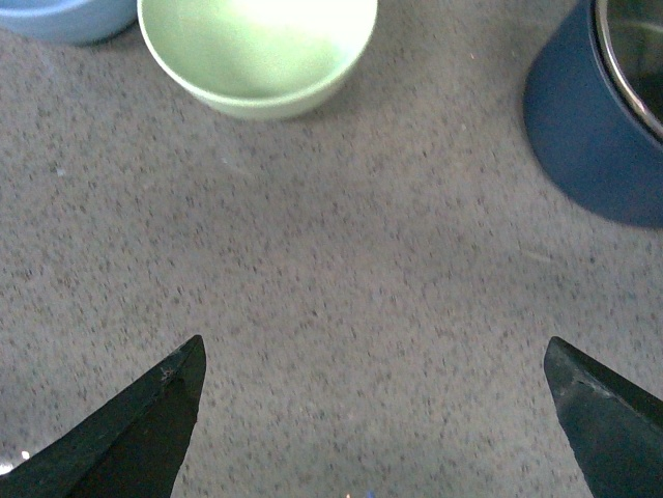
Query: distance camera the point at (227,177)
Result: ~10.6 inches
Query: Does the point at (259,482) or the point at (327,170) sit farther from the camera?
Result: The point at (327,170)
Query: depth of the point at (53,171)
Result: ~10.5 inches
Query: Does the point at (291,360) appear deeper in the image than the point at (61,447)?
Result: Yes
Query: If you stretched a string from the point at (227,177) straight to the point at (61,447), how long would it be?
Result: ~8.7 inches
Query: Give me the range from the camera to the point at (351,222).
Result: ~10.4 inches
